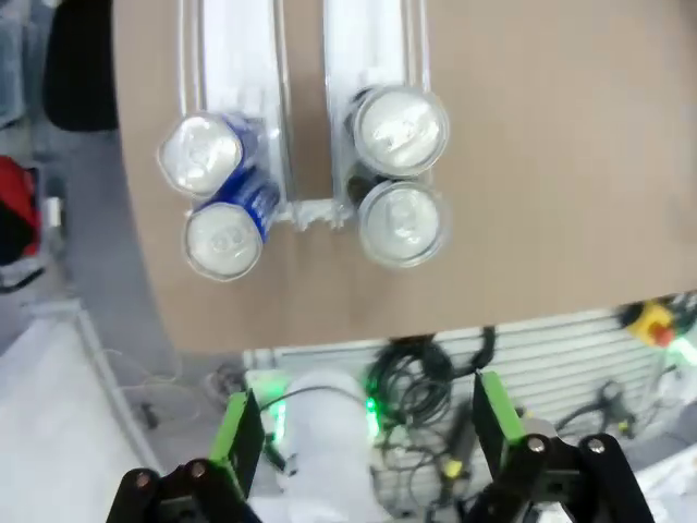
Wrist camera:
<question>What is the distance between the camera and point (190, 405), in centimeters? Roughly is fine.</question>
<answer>158</answer>
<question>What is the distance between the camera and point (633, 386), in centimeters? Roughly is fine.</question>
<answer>71</answer>
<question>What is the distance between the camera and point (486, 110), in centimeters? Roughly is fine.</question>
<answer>35</answer>
